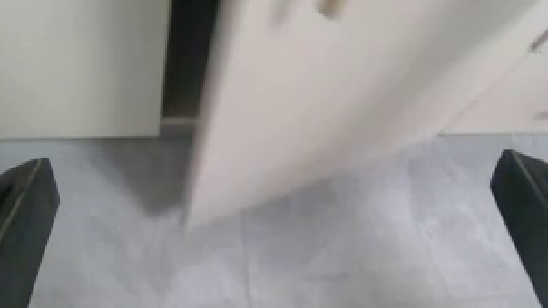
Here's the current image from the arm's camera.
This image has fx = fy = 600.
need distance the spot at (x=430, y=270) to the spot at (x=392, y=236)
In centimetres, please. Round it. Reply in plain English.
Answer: I'd say 8 centimeters.
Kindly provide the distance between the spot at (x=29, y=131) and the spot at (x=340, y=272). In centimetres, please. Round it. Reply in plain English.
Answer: It comes to 47 centimeters.
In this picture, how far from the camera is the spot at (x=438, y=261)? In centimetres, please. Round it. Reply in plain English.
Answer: Somewhere near 90 centimeters.
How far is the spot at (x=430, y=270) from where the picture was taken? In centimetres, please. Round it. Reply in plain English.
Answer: Estimated at 89 centimeters.
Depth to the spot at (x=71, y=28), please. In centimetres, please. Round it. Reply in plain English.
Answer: 53 centimeters or so.
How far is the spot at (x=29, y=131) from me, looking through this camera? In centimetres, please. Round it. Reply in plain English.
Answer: About 70 centimeters from the camera.
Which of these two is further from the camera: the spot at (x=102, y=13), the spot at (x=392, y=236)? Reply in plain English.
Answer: It would be the spot at (x=392, y=236).
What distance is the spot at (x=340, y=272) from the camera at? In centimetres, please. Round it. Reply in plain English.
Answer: Roughly 86 centimeters.
